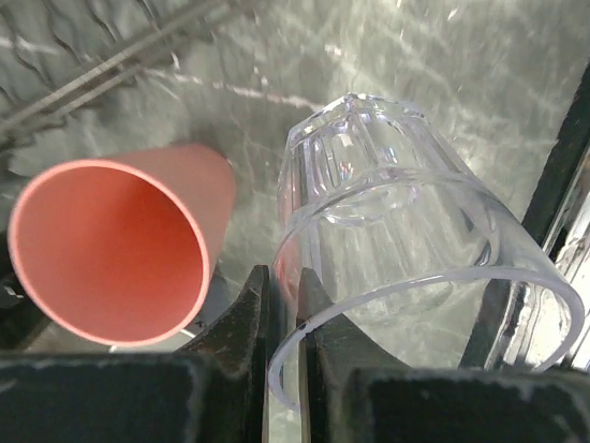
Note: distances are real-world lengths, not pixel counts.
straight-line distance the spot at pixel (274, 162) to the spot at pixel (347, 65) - 0.08 m
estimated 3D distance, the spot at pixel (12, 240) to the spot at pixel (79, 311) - 0.04 m
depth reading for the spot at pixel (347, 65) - 0.27 m
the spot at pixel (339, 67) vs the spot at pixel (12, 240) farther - the spot at pixel (339, 67)
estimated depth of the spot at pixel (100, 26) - 0.27 m
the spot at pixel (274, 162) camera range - 0.29 m
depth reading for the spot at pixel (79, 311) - 0.20 m
